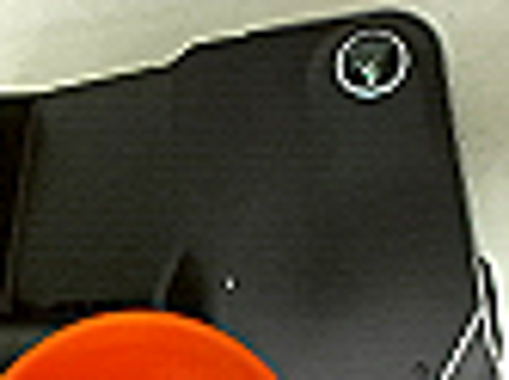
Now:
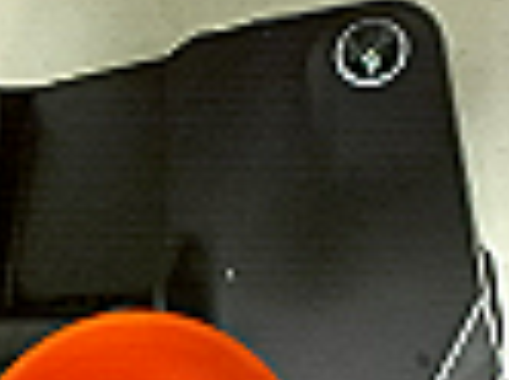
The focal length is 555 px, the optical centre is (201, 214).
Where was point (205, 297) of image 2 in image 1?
[205, 307]
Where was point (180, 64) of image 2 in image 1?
[185, 71]
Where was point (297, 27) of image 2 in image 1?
[298, 37]
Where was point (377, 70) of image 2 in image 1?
[376, 82]
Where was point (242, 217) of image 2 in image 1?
[241, 226]
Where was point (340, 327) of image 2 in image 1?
[337, 338]
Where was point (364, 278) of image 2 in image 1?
[362, 289]
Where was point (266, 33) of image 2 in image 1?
[267, 42]
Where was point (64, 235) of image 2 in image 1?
[64, 242]
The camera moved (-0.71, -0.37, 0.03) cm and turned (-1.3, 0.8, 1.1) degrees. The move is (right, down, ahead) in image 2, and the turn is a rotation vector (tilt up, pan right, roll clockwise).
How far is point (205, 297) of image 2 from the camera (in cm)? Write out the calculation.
Same point in image 1: (205, 307)
Lens distortion: small
With the camera's turn undone = (205, 307) rotated by (1.3, -0.8, -1.1) degrees = (199, 294)
Parallax in x = 199 - 205 = -6 px, too small to triangulate
Depth by eye: about 43.6 cm
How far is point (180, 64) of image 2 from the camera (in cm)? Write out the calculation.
Same point in image 1: (185, 71)
Lens distortion: small
With the camera's turn undone = (185, 71) rotated by (1.3, -0.8, -1.1) degrees = (174, 58)
Parallax in x = 174 - 180 = -6 px, too small to triangulate
Depth by eye: about 49.1 cm
